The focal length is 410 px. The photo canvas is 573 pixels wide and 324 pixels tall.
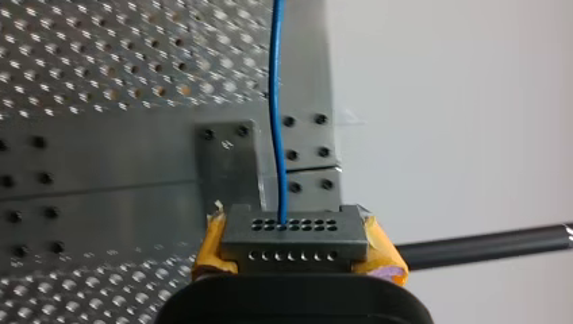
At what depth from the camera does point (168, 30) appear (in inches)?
13.66

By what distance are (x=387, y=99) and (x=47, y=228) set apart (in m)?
0.330

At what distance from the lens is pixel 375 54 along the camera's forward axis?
391mm

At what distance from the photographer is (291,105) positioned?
1.203 ft

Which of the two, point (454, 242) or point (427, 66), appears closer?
point (427, 66)

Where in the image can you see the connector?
[291, 236]

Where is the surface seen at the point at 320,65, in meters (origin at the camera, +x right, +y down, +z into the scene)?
(0.029, -0.097, 0.366)

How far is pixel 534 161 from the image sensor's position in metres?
0.425

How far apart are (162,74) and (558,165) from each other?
15.94 inches

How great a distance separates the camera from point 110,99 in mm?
347

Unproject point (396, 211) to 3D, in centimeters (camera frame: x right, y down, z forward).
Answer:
(11.3, 3.9, 42.3)

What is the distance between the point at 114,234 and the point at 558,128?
444 mm

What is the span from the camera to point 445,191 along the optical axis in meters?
0.427

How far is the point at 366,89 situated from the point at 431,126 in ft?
0.254

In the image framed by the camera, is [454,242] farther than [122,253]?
Yes

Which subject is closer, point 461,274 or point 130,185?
point 130,185

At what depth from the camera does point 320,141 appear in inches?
14.70

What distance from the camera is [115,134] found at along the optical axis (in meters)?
0.350
